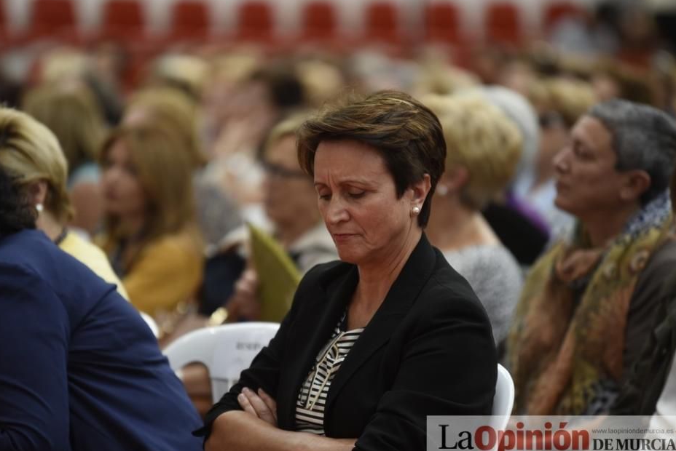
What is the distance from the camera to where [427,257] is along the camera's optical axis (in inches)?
169

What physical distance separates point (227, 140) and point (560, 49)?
12051 millimetres

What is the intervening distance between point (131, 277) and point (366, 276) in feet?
12.9

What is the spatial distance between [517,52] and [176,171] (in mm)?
12004

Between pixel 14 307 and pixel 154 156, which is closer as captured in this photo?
pixel 14 307

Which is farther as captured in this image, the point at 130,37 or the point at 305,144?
the point at 130,37

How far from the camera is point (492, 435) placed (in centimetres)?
406

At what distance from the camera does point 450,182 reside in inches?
272

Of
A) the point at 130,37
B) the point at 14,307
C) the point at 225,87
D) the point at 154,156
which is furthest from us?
the point at 130,37

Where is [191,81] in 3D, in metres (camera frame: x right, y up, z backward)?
(-1.13, 1.11, -16.08)

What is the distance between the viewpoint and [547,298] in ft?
20.9

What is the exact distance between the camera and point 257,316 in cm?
705

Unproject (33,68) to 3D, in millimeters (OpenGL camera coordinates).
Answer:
(-3266, 1693, -22421)

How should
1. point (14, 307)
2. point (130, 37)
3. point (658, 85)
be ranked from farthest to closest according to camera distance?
point (130, 37) > point (658, 85) > point (14, 307)

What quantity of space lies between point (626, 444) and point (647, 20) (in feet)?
68.7

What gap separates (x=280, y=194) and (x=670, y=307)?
9.42ft

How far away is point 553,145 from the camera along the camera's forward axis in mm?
11277

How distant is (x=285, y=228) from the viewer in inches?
316

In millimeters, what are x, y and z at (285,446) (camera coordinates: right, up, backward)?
(-102, -436, -4100)

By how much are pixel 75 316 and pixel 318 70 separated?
13.0 metres

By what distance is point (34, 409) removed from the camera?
4.18m

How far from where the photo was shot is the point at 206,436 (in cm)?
446
